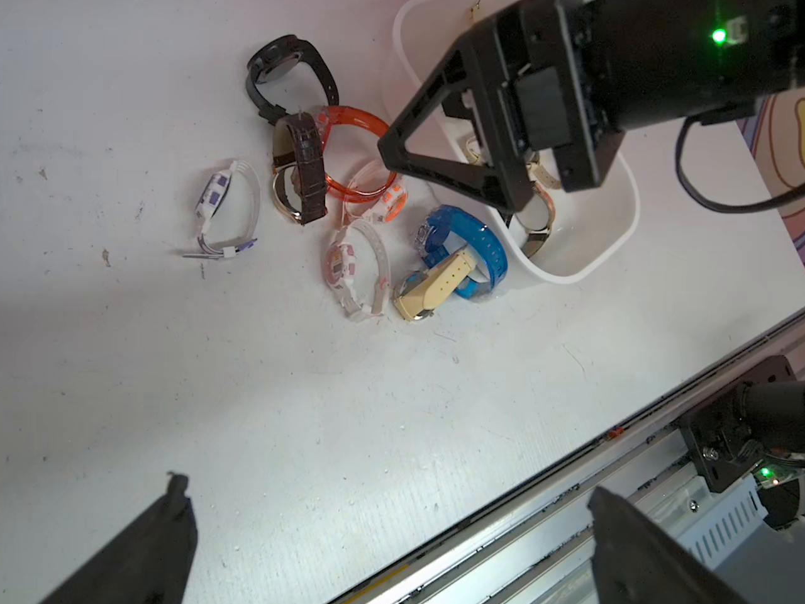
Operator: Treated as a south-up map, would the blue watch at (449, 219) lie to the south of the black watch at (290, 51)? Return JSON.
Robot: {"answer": "no"}
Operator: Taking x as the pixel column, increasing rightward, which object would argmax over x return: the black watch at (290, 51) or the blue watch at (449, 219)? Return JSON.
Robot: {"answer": "the blue watch"}
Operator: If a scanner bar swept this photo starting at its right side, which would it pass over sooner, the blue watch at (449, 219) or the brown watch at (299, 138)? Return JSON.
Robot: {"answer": "the blue watch"}
